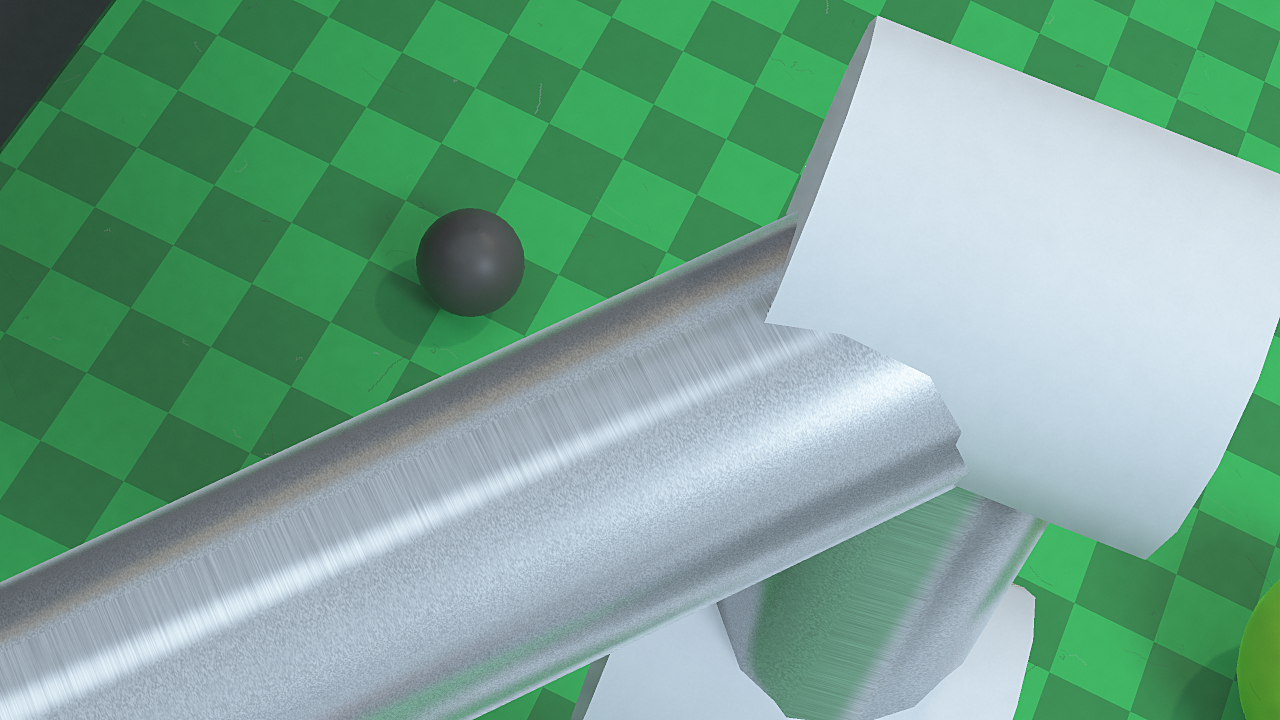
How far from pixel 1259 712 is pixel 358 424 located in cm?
40.7

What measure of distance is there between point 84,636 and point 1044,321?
182 millimetres

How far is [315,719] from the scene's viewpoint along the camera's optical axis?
49.1 centimetres

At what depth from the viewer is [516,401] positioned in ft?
1.640

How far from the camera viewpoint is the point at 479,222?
859 millimetres

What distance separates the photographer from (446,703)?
0.501 meters

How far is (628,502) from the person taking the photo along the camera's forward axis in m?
0.494

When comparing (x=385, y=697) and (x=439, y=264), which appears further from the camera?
(x=439, y=264)

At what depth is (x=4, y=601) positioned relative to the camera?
1.633ft

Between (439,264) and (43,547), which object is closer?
(43,547)

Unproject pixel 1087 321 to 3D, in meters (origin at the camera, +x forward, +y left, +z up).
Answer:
(0.493, -0.081, 0.007)

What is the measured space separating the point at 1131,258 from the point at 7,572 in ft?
1.356

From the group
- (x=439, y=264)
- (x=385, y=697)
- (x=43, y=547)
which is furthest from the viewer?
(x=439, y=264)

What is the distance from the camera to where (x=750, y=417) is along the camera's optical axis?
1.628ft

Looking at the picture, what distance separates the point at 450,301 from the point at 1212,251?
1.308 ft

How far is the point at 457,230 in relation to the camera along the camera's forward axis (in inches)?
33.72

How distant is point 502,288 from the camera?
0.860m

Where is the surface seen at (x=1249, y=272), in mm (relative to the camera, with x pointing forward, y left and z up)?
(496, -111, 16)

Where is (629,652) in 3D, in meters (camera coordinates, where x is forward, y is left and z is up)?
(0.587, 0.002, -0.063)

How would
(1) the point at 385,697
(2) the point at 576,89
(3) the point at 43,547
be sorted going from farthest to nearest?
(2) the point at 576,89
(3) the point at 43,547
(1) the point at 385,697

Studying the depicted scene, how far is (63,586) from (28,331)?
0.357 metres

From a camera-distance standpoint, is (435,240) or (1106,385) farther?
(435,240)

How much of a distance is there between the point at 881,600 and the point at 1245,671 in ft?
1.024
